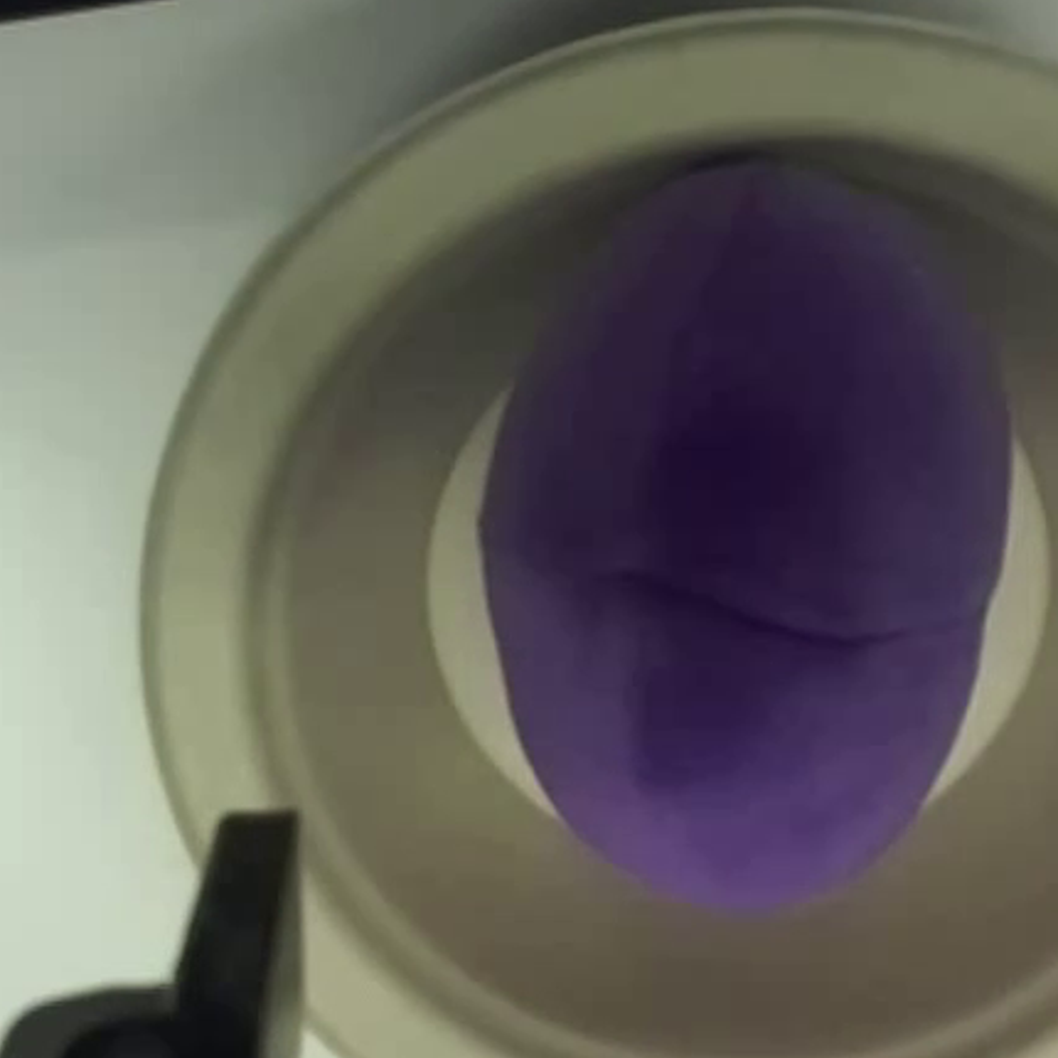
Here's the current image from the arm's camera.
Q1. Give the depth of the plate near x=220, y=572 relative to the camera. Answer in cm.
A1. It's about 24.3 centimetres away.

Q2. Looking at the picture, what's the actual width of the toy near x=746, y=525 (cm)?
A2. Best guess: 5.8 centimetres.

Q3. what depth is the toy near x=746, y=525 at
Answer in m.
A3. Its depth is about 0.189 metres.

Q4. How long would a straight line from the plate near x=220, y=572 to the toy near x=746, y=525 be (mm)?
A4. Roughly 81 millimetres.

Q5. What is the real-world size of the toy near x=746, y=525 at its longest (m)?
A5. It's about 0.083 metres long.

